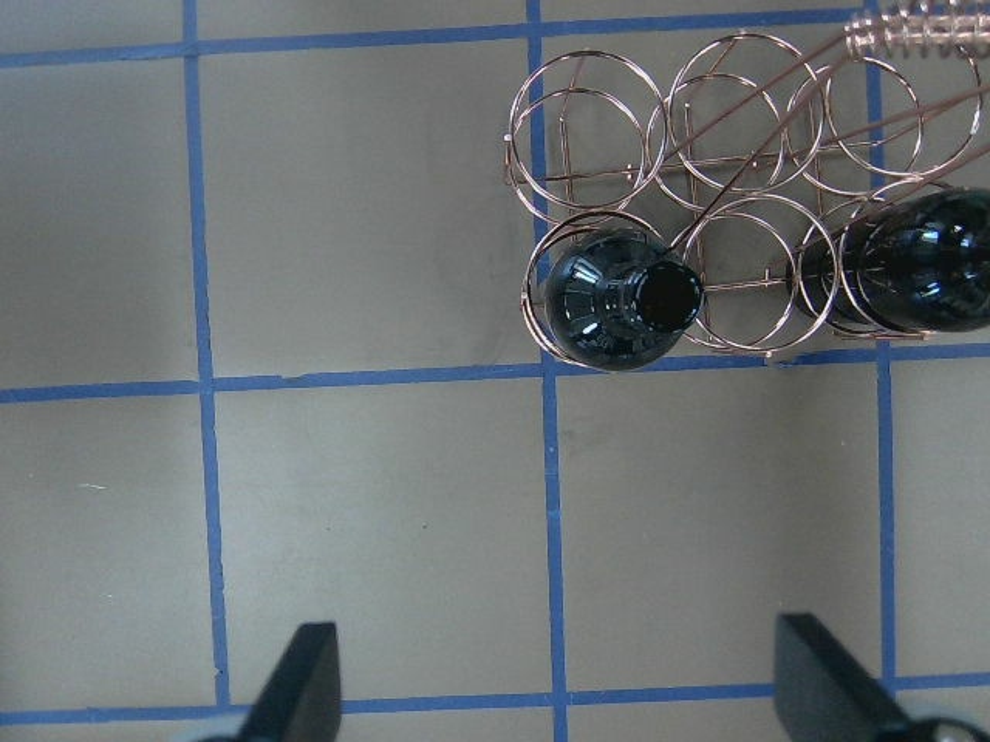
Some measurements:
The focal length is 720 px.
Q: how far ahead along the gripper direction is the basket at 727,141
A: 36.0 cm
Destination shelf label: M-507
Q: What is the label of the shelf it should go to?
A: The shelf label is M-507.
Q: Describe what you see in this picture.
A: A copper-coloured wire rack holding two dark, shiny bottles sits on a grey surface marked with a grid of blue lines, with two dark gripper fingers at the bottom edge.
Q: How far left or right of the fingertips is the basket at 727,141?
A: 14.8 cm to the right
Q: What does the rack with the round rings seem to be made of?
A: Metal wire.
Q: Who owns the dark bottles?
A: Can't tell from the photo.
